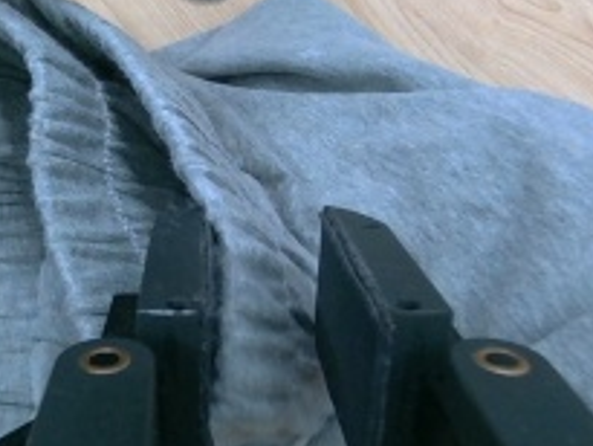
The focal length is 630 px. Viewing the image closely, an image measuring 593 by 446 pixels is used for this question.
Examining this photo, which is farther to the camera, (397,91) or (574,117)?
(397,91)

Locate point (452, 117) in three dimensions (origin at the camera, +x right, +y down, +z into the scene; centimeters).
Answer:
(4.2, -2.9, 18.1)

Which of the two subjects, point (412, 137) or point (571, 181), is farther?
point (412, 137)

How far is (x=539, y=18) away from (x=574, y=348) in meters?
0.196

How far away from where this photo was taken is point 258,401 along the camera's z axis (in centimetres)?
9.8

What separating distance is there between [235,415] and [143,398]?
3.6 centimetres

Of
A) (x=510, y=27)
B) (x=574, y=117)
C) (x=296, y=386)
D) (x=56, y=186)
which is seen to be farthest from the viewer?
(x=510, y=27)

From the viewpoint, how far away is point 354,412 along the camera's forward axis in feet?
0.281

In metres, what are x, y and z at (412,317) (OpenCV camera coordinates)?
(0.013, 0.011, 0.076)

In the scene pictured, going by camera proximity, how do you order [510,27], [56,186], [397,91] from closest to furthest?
1. [56,186]
2. [397,91]
3. [510,27]

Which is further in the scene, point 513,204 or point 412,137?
point 412,137

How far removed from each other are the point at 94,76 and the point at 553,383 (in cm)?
12.7

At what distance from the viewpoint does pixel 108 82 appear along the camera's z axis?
0.155 meters

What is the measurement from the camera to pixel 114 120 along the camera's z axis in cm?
14.9

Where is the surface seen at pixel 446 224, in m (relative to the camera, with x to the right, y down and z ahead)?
(0.035, 0.000, 0.157)

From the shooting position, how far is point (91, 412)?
0.193 ft

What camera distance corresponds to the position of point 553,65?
26.2 cm

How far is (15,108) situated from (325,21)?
117 millimetres

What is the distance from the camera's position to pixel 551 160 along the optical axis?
16.4 centimetres

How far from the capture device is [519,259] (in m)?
0.145

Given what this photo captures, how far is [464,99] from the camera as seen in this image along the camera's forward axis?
18.5 centimetres

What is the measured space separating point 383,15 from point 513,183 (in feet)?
0.436

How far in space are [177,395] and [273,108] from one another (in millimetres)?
133
